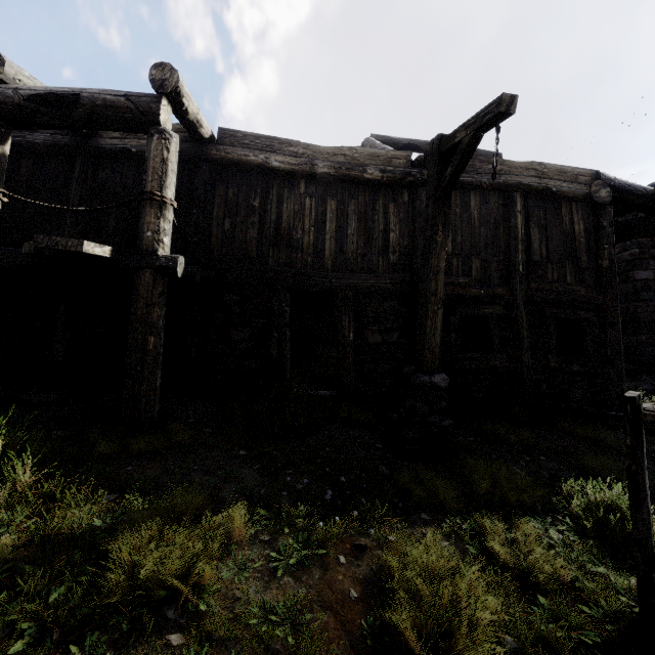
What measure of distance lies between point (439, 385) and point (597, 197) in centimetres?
686

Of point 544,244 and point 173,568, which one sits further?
point 544,244

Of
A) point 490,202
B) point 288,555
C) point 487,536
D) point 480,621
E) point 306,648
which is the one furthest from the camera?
point 490,202

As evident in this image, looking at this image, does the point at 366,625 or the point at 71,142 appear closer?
the point at 366,625

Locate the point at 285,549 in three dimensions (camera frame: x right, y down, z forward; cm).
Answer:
(-37, 192, 283)

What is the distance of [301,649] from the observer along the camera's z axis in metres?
1.99

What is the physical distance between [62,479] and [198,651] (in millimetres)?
2104

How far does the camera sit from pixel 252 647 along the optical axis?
2.06 meters

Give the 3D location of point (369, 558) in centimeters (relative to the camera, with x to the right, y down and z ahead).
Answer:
(38, 206, 293)

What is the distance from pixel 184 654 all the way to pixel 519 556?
2.97 m

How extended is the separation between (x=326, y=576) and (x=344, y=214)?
6497mm

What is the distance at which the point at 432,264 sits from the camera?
16.3 ft

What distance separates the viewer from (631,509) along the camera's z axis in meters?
2.64

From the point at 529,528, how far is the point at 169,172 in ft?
20.6

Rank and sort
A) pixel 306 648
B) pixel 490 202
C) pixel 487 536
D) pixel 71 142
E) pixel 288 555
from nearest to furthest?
pixel 306 648 < pixel 288 555 < pixel 487 536 < pixel 71 142 < pixel 490 202

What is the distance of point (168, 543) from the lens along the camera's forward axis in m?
2.70

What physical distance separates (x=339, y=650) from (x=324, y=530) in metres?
0.94

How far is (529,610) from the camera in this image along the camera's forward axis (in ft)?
8.34

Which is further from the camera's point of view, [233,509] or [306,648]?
[233,509]

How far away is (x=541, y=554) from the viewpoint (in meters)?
3.21

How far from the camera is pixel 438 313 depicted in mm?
5094

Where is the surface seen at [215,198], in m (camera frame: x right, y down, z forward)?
(-2.36, -2.72, 6.89)

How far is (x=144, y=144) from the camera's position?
6.65 meters
